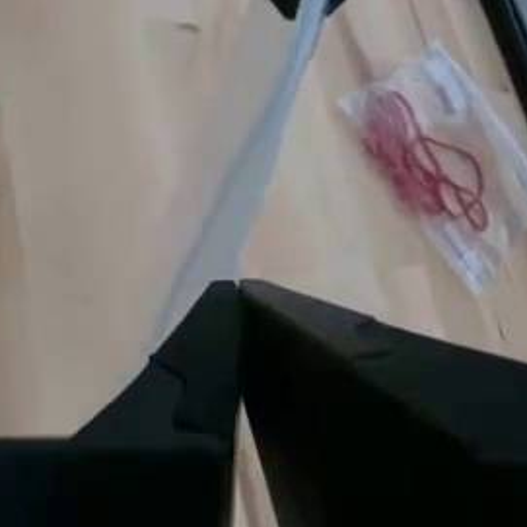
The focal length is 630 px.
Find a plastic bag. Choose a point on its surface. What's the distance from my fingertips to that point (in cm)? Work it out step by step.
Where the fingertips would meet: pixel (236, 304), depth ≈ 10.9 cm
Plastic bag: pixel (467, 181), depth ≈ 47.0 cm
Forward = object depth − fingertip depth = 47.0 − 10.9 = 36.1 cm
Right of the fingertips ≈ 20.9 cm
Down from the fingertips ≈ -3.0 cm
Straight-line distance = √(forward² + right² + down²) = √(36.1² + 20.9² + (-3.0)²) = 41.8 cm
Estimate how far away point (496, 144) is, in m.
0.505
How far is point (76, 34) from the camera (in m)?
0.362
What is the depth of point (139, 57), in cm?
37.6
